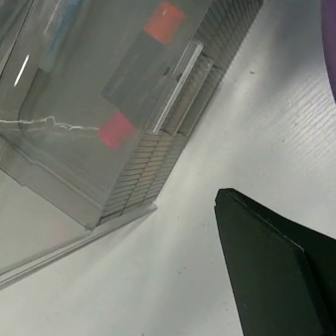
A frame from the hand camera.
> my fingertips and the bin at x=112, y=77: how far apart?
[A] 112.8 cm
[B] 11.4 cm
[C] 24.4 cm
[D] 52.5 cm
[C]
